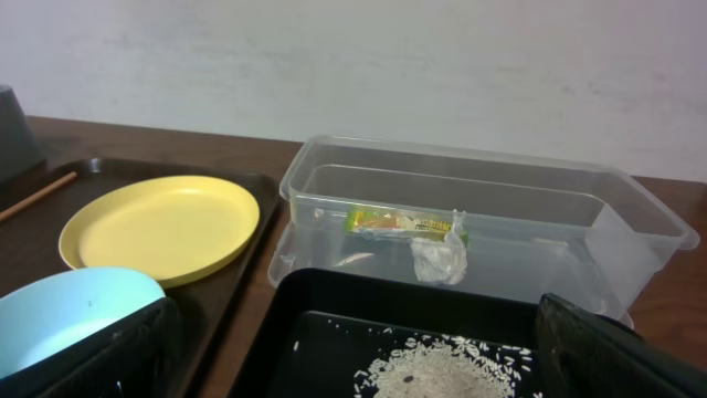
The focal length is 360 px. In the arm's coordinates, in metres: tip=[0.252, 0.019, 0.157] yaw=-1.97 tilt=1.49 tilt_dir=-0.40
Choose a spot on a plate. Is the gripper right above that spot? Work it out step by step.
Plate: pixel (170, 226)
Where the gripper would land: below the image
Gap right in the image ≈ -0.189 m
Gap up in the image ≈ 0.252 m
Image right, in the arm's axes = (cos(yaw), sin(yaw)) = (cos(-1.97), sin(-1.97)) = (-0.389, -0.921)
Image up, in the arm's axes = (-sin(yaw), cos(yaw)) = (0.921, -0.389)
Move = gap right × image right + gap up × image up = -0.189 × (-0.389, -0.921) + 0.252 × (0.921, -0.389) = (0.306, 0.076) m
New position = tip + move = (0.252, 0.019) + (0.306, 0.076) = (0.558, 0.095) m
Distance to move = √(0.306² + 0.076²) = 0.315 m
Lined up (within 0.02 m)? 0.315 ≥ 0.02, so no
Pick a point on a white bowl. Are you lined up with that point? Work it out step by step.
White bowl: pixel (72, 303)
Where the gripper would land: below the image
Gap right in the image ≈ -0.197 m
Gap up in the image ≈ 0.120 m
Image right, in the arm's axes = (cos(yaw), sin(yaw)) = (cos(-1.97), sin(-1.97)) = (-0.389, -0.921)
Image up, in the arm's axes = (-sin(yaw), cos(yaw)) = (0.921, -0.389)
Move = gap right × image right + gap up × image up = -0.197 × (-0.389, -0.921) + 0.120 × (0.921, -0.389) = (0.187, 0.135) m
New position = tip + move = (0.252, 0.019) + (0.187, 0.135) = (0.439, 0.154) m
Distance to move = √(0.187² + 0.135²) = 0.231 m
Lined up (within 0.02 m)? 0.231 ≥ 0.02, so no
